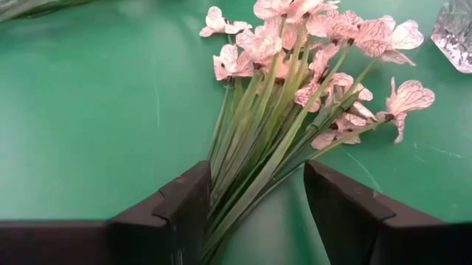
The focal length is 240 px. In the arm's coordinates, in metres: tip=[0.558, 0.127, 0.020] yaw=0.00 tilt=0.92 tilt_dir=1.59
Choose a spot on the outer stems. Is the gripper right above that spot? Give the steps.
Outer stems: pixel (217, 183)
Going straight down, the gripper lands at: (257, 178)
Gap right in the image ~ -0.019 m
Gap up in the image ~ -0.002 m
Image right, in the arm's axes = (cos(yaw), sin(yaw)) = (cos(0.00), sin(0.00)) = (1.000, 0.000)
Image up, in the arm's axes = (-sin(yaw), cos(yaw)) = (0.000, 1.000)
Move = gap right * image right + gap up * image up = -0.019 * (1.000, 0.000) + (-0.002) * (0.000, 1.000) = (-0.019, -0.002) m
New position = tip + move = (0.558, 0.127) + (-0.019, -0.002) = (0.539, 0.125) m
Length of the move = sqrt((-0.019)**2 + (-0.002)**2) = 0.019 m
Lined up (within 0.02 m)? 0.019 < 0.02, so yes
